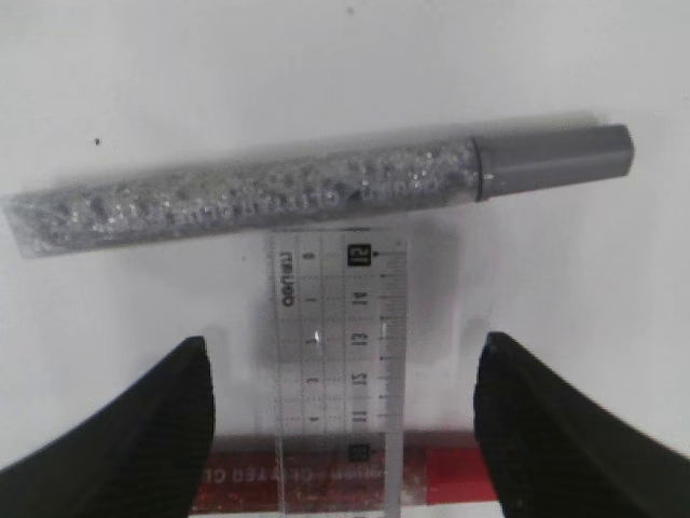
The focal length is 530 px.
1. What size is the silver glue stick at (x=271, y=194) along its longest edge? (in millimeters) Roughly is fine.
Roughly 129 millimetres
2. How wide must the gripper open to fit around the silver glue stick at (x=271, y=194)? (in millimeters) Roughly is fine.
Roughly 13 millimetres
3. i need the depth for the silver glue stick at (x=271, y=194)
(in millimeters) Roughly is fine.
Roughly 107 millimetres
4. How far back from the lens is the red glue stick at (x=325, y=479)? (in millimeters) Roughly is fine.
Roughly 132 millimetres
